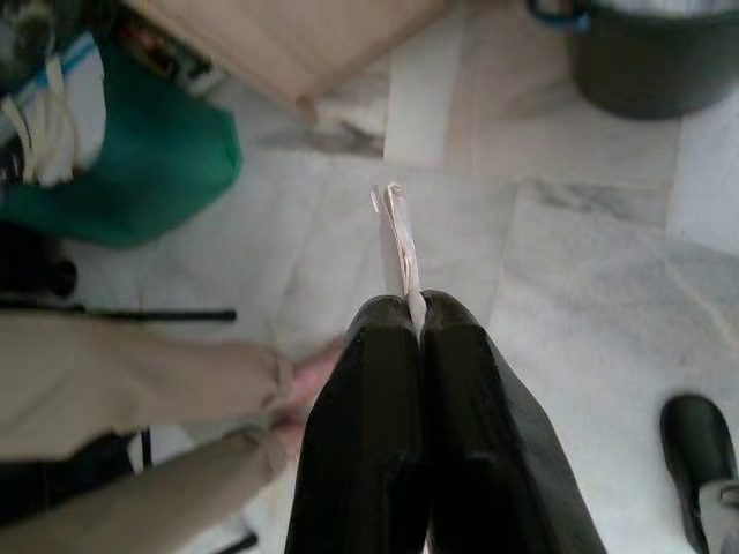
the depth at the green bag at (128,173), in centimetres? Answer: 81.3 cm.
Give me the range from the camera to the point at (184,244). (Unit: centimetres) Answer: 99.4 cm.
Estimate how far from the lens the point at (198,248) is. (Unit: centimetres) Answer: 97.3 cm.
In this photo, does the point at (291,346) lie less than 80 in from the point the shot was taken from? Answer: Yes.
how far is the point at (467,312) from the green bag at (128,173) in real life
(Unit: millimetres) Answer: 874 mm.
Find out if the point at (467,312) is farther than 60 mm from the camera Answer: Yes.
